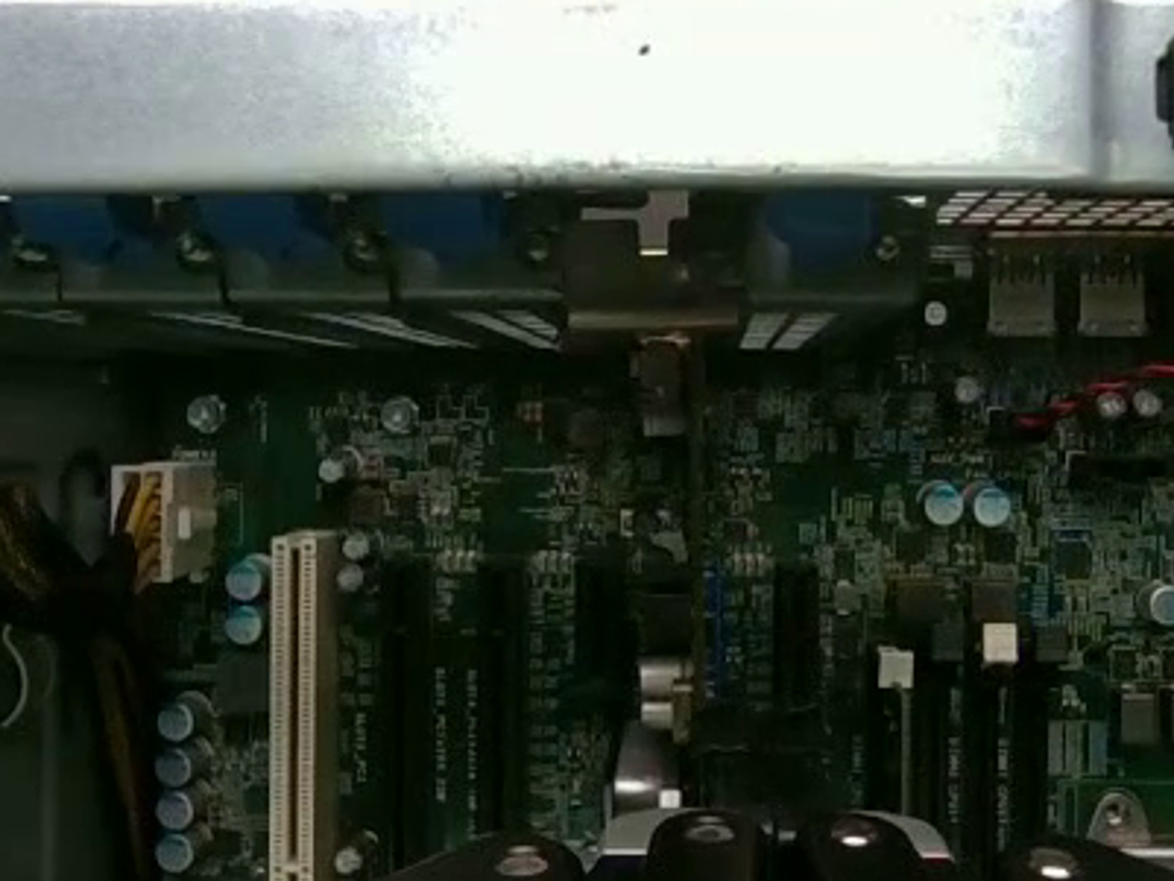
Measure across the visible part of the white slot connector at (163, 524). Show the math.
Real span ≈ 2.3 cm
Edge pixels: (163, 460), (163, 580)
Span in pixels = 580 - 460 = 120 px
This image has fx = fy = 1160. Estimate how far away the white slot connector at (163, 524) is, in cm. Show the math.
Depth = focal length * real span / span in pixels = 1160 * 2.3 / 120 = 22.2 cm
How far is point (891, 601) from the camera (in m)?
0.241
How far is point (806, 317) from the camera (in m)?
0.160
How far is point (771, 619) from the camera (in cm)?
24.2
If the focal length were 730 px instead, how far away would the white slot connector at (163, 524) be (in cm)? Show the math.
Depth = focal length * real span / span in pixels = 730 * 2.3 / 120 = 14.0 cm
